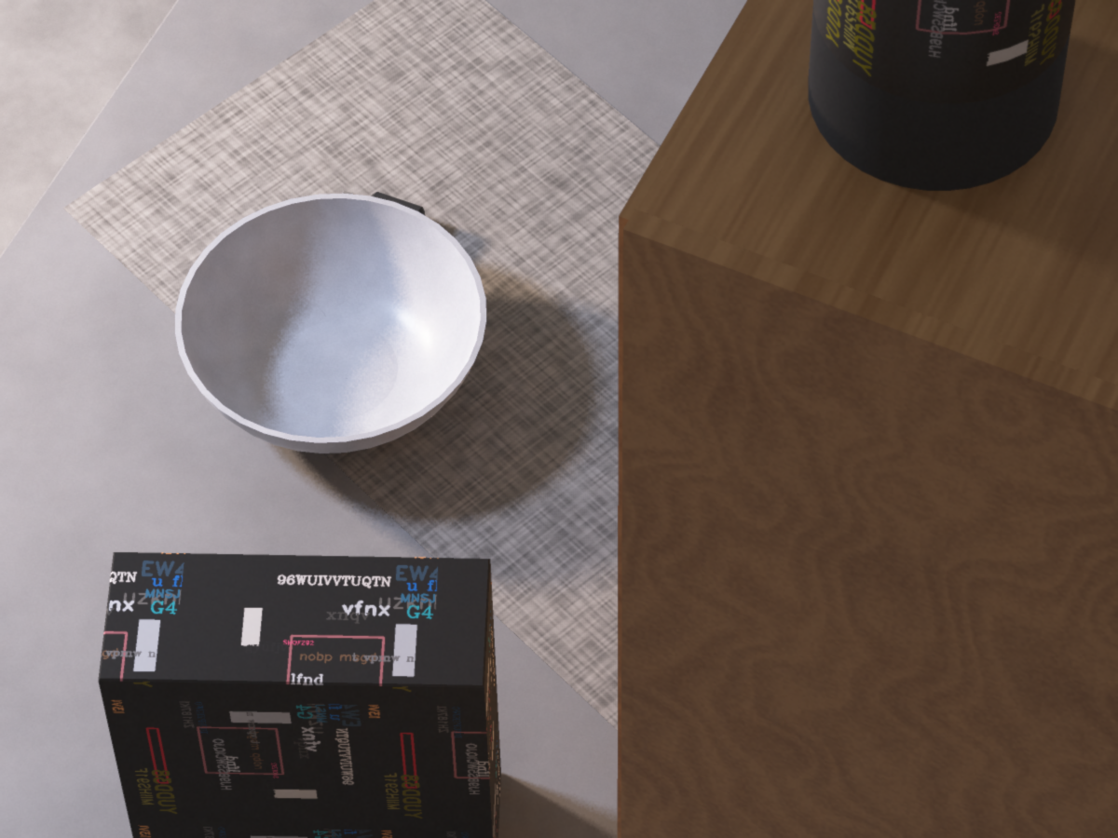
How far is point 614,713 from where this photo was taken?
1.68 m

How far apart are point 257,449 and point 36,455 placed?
107 millimetres

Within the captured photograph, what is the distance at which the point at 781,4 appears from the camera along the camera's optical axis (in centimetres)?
112.9

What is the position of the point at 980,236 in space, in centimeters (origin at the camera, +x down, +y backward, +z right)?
(-5.4, -107.5, 12.4)

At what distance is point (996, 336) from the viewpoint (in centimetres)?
105.4

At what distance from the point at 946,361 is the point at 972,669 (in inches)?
6.19

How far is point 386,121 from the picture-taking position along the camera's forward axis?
1.89m

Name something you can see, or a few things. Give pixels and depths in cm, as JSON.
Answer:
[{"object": "box", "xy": [303, 696], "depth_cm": 149.5}]

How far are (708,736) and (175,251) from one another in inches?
25.06

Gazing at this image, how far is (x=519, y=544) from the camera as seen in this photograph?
5.705 ft

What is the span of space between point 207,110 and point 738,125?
834 millimetres

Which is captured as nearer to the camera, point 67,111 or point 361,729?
point 361,729

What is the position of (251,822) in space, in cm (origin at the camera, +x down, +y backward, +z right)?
(17.5, -158.4, -13.3)

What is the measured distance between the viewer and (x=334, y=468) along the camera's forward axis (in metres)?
1.77

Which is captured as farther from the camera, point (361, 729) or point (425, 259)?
point (425, 259)

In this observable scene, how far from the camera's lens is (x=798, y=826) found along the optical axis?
1.31m

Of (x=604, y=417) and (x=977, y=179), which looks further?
(x=604, y=417)

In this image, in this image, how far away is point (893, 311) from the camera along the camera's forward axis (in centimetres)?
105.9
